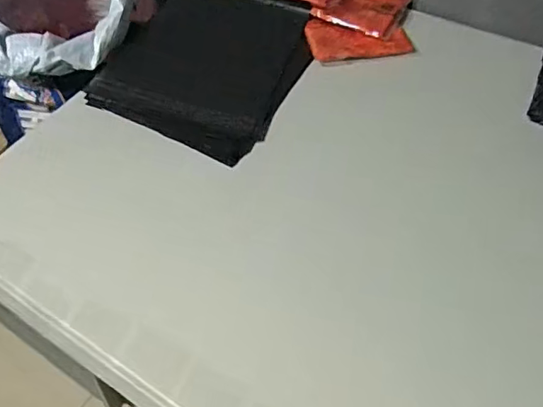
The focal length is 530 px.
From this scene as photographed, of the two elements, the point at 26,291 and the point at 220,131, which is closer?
the point at 26,291

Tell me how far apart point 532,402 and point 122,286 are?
0.354 metres

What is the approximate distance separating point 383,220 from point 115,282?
273 mm

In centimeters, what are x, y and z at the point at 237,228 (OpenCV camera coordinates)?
(-3.5, 2.5, 54.6)

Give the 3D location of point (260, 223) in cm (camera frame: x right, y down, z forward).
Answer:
(-1.3, 2.0, 55.3)

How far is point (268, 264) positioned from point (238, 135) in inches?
5.45

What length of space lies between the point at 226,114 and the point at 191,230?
137 millimetres

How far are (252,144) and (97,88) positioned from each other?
196mm

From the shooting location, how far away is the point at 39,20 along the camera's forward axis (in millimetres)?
872

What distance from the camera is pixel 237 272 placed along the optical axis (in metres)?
0.534

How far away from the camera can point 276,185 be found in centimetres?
56.5

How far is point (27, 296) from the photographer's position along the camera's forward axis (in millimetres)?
441

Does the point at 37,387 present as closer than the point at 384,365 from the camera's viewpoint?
No

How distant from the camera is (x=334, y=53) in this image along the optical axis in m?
0.651

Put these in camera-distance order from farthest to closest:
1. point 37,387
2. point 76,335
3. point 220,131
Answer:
point 37,387
point 220,131
point 76,335

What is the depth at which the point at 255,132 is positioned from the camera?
566 mm

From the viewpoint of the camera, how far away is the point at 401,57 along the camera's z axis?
26.00 inches

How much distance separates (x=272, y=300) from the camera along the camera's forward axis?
53.2 cm

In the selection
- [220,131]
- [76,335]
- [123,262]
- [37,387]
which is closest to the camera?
[76,335]

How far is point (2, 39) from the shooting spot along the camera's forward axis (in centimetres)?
57.8

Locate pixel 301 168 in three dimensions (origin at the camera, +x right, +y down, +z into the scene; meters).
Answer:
(0.032, -0.038, 0.574)

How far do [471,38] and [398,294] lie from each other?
1.113ft

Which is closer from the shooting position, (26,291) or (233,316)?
(26,291)
